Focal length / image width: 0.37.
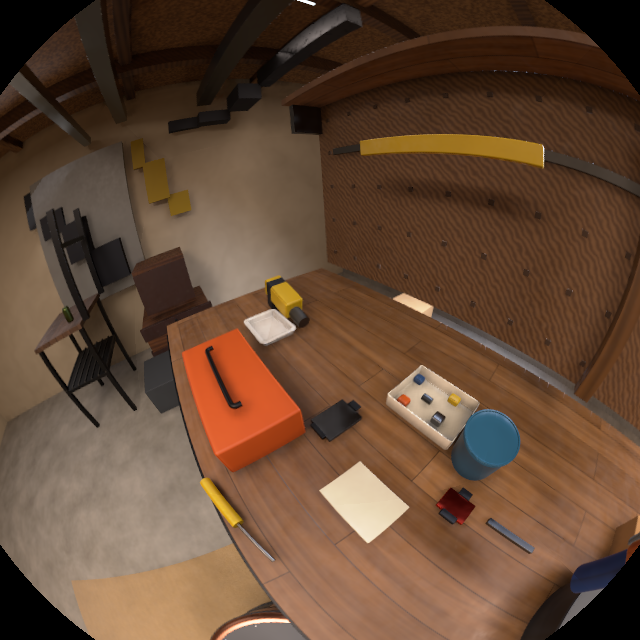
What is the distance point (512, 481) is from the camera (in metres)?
0.370

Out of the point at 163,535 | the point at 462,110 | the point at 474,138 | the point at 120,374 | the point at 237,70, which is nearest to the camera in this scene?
the point at 474,138

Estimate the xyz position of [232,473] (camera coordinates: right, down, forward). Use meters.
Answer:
(-0.230, 0.404, 0.500)

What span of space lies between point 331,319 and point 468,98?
45.07 inches

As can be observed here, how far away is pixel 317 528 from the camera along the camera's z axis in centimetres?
38.0

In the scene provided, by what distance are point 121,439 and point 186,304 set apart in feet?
4.654

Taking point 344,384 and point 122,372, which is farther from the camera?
point 122,372

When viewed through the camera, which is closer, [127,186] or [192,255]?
[127,186]

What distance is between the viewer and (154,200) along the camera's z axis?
66.73 inches

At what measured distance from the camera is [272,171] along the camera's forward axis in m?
2.408

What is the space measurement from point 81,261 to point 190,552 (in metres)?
2.563

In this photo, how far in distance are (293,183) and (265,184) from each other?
388 mm

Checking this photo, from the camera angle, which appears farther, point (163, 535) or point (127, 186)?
point (127, 186)

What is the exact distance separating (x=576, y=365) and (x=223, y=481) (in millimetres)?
1265

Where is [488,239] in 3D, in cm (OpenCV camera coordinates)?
(64.9, -31.0, 70.9)

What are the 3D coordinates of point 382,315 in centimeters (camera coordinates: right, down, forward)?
(29.5, -2.1, 108.5)

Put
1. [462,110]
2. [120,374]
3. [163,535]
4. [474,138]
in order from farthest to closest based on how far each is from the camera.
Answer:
1. [120,374]
2. [163,535]
3. [462,110]
4. [474,138]

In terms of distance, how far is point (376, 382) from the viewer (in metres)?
0.749

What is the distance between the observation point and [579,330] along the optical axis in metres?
0.477

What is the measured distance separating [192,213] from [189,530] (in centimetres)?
277.4

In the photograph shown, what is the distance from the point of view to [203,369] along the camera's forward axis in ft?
2.212

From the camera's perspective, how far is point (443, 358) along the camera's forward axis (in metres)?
0.807

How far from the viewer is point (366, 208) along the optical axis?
116.4cm
